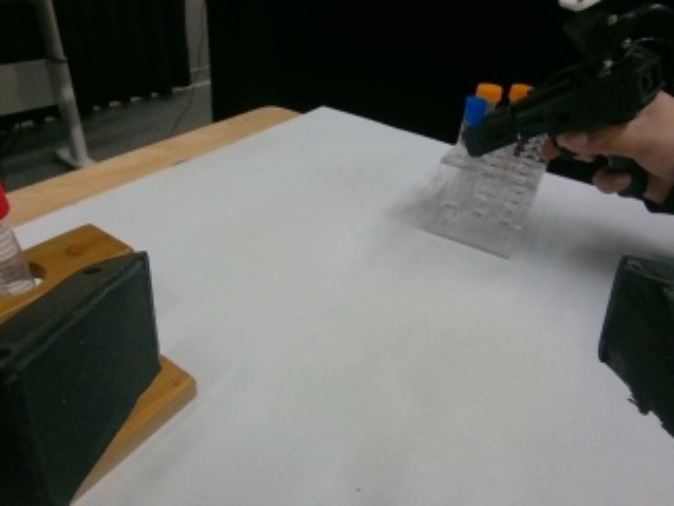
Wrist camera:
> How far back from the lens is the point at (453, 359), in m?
Estimated at 0.295 m.
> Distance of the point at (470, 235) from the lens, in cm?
It's roughly 40.6 cm from the lens.
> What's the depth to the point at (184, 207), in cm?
The point at (184, 207) sits about 41.3 cm away.
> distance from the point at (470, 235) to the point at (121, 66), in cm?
About 233.3 cm.
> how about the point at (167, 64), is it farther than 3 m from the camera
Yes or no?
no
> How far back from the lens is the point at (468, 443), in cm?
Close to 24.6 cm.
